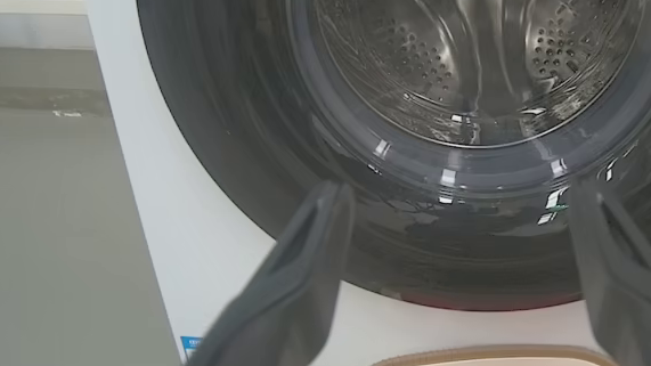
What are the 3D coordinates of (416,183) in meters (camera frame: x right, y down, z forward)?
(0.081, 0.001, 0.487)

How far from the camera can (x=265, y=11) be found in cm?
43.2

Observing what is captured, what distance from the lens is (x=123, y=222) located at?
93.6 centimetres

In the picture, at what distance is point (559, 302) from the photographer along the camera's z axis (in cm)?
45.8

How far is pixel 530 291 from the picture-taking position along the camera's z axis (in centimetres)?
46.2

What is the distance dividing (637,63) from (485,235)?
0.196 metres

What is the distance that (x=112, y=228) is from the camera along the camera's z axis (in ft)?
3.048

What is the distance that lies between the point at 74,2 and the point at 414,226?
1152 millimetres

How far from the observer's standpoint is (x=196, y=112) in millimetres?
442

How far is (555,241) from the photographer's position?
45.0cm

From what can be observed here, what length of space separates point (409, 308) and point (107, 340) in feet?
1.253

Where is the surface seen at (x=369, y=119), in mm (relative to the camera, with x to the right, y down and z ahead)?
(40, -55, 486)

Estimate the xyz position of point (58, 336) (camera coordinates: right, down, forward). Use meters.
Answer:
(-0.306, 0.181, 0.752)

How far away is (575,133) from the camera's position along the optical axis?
448 millimetres

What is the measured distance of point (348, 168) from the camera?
0.483 meters
